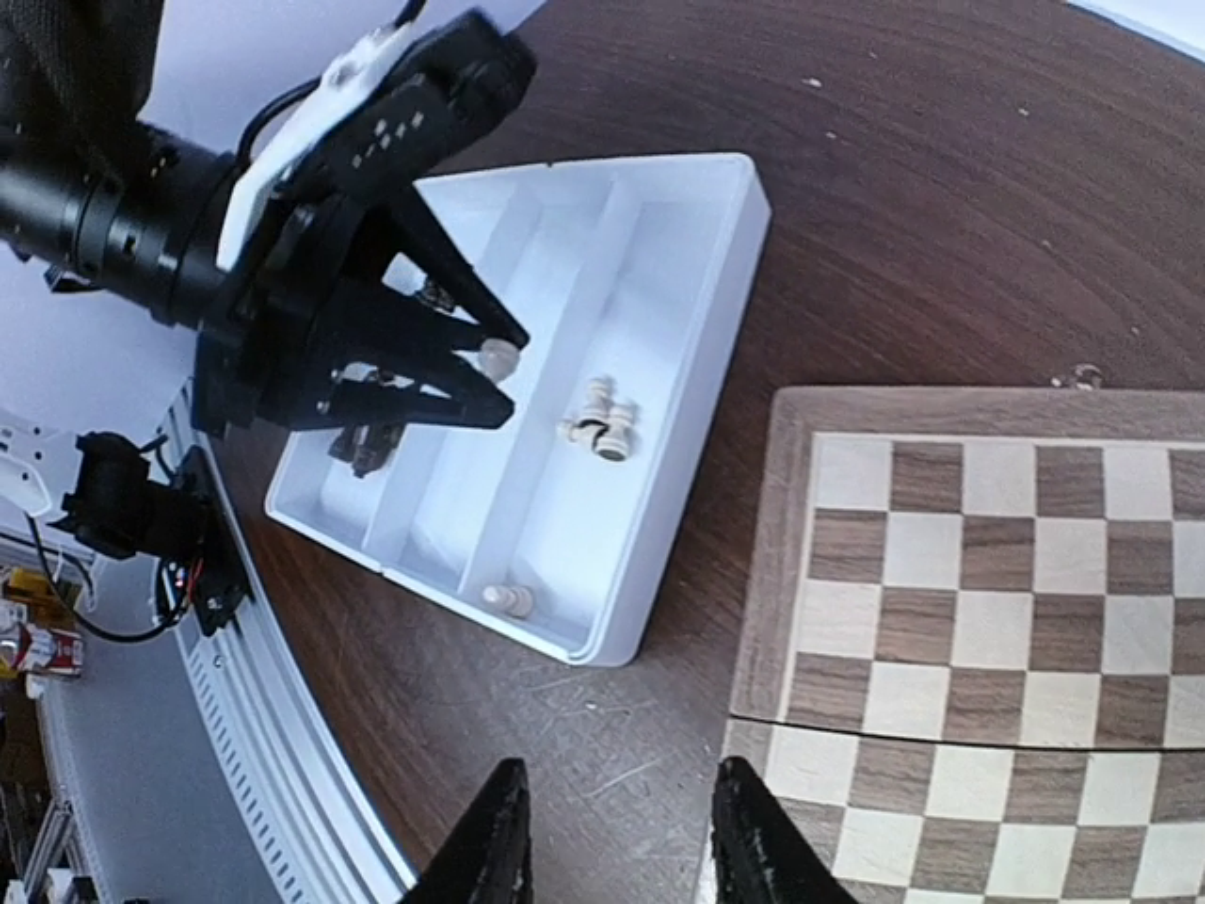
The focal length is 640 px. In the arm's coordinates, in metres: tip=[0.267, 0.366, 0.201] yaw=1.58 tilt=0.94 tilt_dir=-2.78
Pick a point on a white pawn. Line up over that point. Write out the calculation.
White pawn: pixel (513, 601)
Where the gripper would land: (800, 746)
Gap right in the picture ≈ -0.136 m
Gap up in the picture ≈ 0.074 m
Picture right, in the arm's axes = (cos(yaw), sin(yaw)) = (cos(1.58), sin(1.58)) = (-0.009, 1.000)
Picture up, in the arm's axes = (-sin(yaw), cos(yaw)) = (-1.000, -0.009)
Move = gap right · picture right + gap up · picture up = -0.136 · (-0.009, 1.000) + 0.074 · (-1.000, -0.009) = (-0.073, -0.137) m
Goal = tip + move = (0.267, 0.366) + (-0.073, -0.137) = (0.194, 0.229) m
Distance to move = √((-0.073)² + (-0.137)²) = 0.155 m
Lined up already (within 0.02 m)? 0.155 ≥ 0.02, so no
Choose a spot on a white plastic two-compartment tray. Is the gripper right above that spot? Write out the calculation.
White plastic two-compartment tray: pixel (622, 262)
Where the gripper would land: (800, 746)
Gap right in the picture ≈ -0.075 m
Gap up in the picture ≈ 0.269 m
Picture right, in the arm's axes = (cos(yaw), sin(yaw)) = (cos(1.58), sin(1.58)) = (-0.009, 1.000)
Picture up, in the arm's axes = (-sin(yaw), cos(yaw)) = (-1.000, -0.009)
Move = gap right · picture right + gap up · picture up = -0.075 · (-0.009, 1.000) + 0.269 · (-1.000, -0.009) = (-0.268, -0.077) m
Goal = tip + move = (0.267, 0.366) + (-0.268, -0.077) = (-0.001, 0.289) m
Distance to move = √((-0.268)² + (-0.077)²) = 0.279 m
Lined up (within 0.02 m)? 0.279 ≥ 0.02, so no
